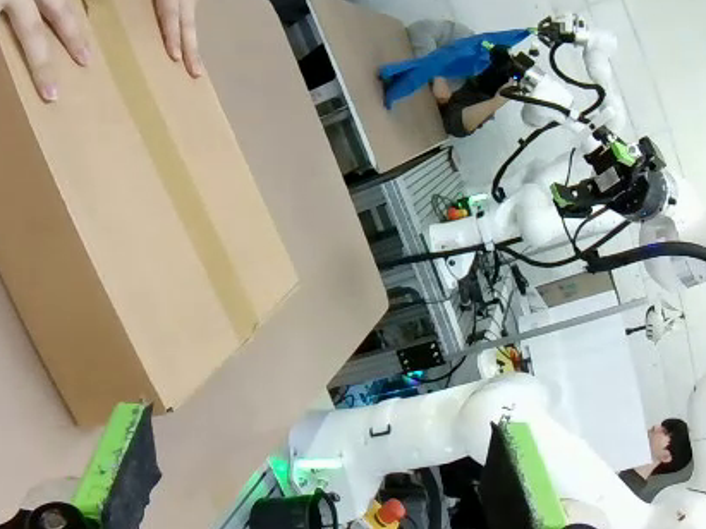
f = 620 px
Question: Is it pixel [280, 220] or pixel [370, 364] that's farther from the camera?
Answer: pixel [370, 364]

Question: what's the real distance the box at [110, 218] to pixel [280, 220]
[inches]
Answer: 17.1 inches

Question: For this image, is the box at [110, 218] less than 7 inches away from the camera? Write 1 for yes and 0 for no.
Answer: 0

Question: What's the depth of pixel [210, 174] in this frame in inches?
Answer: 21.5 inches

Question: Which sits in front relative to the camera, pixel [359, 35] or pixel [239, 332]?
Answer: pixel [239, 332]

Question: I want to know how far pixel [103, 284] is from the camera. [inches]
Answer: 15.4 inches

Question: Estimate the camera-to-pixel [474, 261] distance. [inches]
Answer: 81.0 inches

